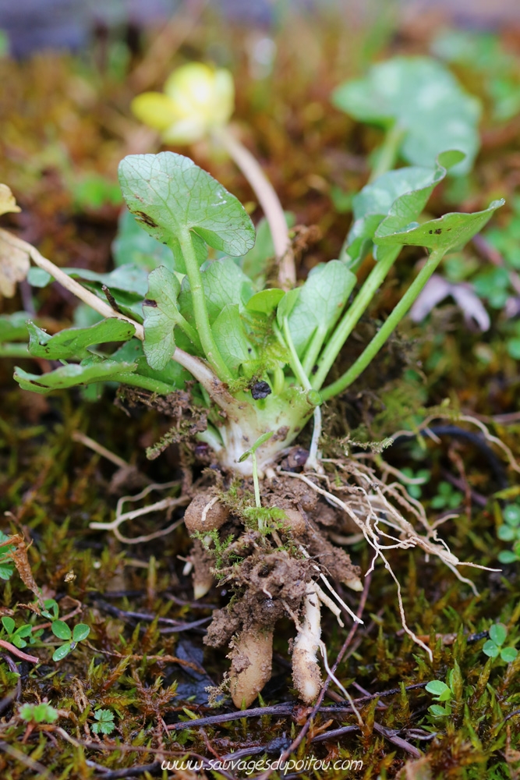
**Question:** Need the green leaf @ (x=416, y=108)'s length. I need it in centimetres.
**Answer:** 3.5 centimetres

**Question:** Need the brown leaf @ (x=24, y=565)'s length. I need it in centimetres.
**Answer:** 1.3 centimetres

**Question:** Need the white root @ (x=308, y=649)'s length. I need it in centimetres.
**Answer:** 2.0 centimetres

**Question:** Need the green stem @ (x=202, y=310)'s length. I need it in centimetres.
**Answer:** 2.6 centimetres

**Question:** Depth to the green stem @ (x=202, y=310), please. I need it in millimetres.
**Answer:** 144 millimetres

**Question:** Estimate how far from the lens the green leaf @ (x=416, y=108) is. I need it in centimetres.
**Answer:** 21.0 centimetres

